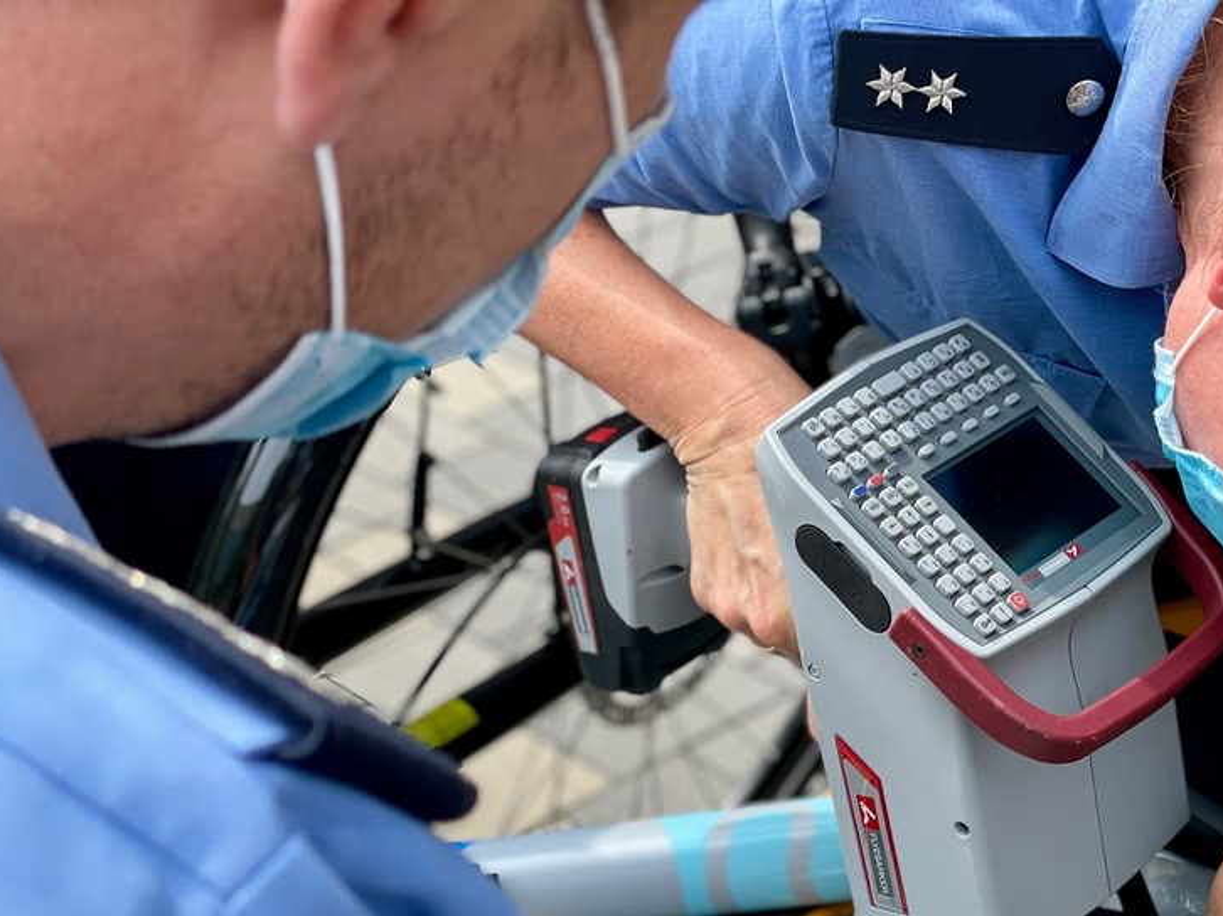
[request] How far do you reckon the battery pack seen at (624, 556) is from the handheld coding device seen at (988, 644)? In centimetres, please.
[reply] 27.3
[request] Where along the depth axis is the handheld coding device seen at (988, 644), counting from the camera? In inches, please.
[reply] 46.3
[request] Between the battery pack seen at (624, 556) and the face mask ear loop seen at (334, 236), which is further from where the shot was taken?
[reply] battery pack
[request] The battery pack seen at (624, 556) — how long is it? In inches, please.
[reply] 4.7
